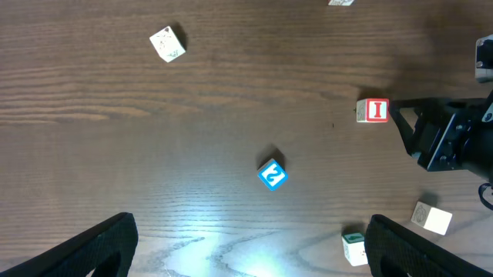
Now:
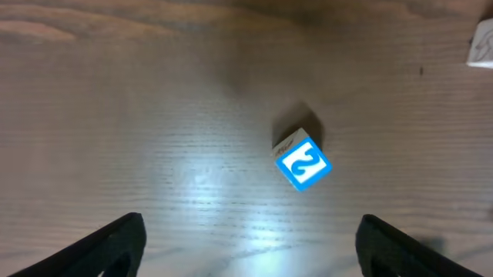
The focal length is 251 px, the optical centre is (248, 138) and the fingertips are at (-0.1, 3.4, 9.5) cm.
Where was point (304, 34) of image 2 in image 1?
[270, 109]
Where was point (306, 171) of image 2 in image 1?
[274, 179]
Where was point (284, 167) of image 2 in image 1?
[262, 177]
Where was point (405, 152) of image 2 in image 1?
[332, 169]
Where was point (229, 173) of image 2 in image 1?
[232, 186]
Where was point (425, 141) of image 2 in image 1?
[341, 162]
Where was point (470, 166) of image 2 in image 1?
[369, 176]
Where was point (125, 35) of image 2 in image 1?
[178, 112]
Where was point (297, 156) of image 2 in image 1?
[269, 171]
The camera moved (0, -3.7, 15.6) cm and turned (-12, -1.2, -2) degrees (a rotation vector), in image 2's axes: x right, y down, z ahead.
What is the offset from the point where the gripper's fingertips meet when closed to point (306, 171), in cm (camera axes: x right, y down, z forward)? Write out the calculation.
Same point in image 1: (274, 179)
Lens distortion: small
Without the rotation = (274, 179) rotated by (12, 1.2, 2) degrees = (278, 127)
Parallax in y = 127 - 171 = -44 px
Pixels from centre = 127 - 138 = -11 px
Depth = (focal length * move down - pixels from centre * move ahead) / parallax = (251 * (-3.7) - (-11) * 15.6) / (-44) = (-928.7 - (-171.6)) / (-44) = -757.1 / (-44) = 17.2 cm
Right of the camera = (x - centre x) * depth / focal length = (306 - 248) * 17.2 / 251 = 4.0 cm
Down from the camera = (y - centre y) * depth / focal length = (171 - 138) * 17.2 / 251 = 2.3 cm
Offset = (right, down, depth) - fingertips = (4.0, 2.3, 17.2) - (-0.1, 3.4, 9.5) = (4.1, -1.1, 7.7) cm
Between the fingers? no
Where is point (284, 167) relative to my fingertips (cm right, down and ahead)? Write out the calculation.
Same point in image 1: (262, 177)
Lens distortion: small
Without the rotation = (262, 177) rotated by (12, 1.2, 2) degrees = (267, 125)
Parallax in y = 125 - 167 = -42 px
Pixels from centre = 125 - 138 = -13 px
Depth = (focal length * move down - pixels from centre * move ahead) / parallax = (251 * (-3.7) - (-13) * 15.6) / (-42) = (-928.7 - (-202.8)) / (-42) = -725.9 / (-42) = 17.3 cm
Right of the camera = (x - centre x) * depth / focal length = (284 - 248) * 17.3 / 251 = 2.5 cm
Down from the camera = (y - centre y) * depth / focal length = (167 - 138) * 17.3 / 251 = 2.0 cm
Offset = (right, down, depth) - fingertips = (2.5, 2.0, 17.3) - (-0.1, 3.4, 9.5) = (2.6, -1.4, 7.8) cm
Between the fingers? no
